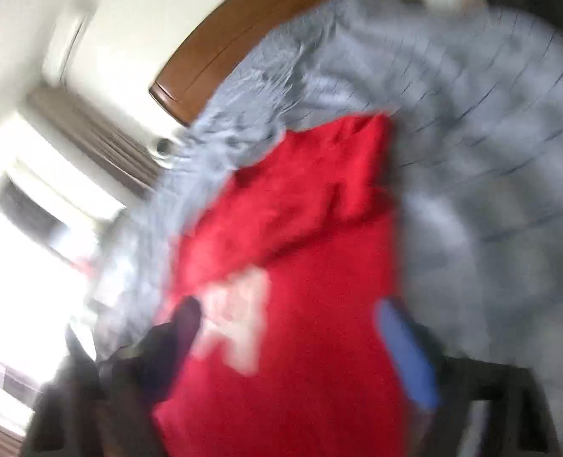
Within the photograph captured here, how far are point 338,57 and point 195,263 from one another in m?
0.598

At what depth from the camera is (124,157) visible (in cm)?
227.6

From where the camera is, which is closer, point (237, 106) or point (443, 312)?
point (443, 312)

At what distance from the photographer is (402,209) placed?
193 mm

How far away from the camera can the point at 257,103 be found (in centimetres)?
85.0

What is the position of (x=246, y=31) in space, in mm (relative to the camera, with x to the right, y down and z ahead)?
(-248, -1326, 1365)

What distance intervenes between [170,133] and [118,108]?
2.148 feet

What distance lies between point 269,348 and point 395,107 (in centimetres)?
30.4

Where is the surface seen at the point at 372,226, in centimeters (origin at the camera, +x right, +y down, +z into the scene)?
(7.5, -0.1, 20.4)

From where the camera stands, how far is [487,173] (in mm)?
152

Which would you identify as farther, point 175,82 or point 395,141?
point 175,82

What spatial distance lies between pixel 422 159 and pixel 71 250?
135.48 inches

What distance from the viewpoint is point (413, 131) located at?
0.234 m

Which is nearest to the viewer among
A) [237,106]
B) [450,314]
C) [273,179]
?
[450,314]

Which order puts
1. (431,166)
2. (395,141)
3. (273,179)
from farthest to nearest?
(273,179) > (395,141) > (431,166)

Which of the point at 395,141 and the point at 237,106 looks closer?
the point at 395,141

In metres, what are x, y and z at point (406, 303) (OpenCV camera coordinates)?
(0.081, 0.049, 0.149)

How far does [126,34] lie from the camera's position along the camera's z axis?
139.6cm

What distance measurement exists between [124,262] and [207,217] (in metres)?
0.638

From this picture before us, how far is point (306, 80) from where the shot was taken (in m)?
0.617

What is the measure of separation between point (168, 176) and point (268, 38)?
38.33 inches

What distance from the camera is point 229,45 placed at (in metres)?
1.453

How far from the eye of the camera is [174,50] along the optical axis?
60.65 inches
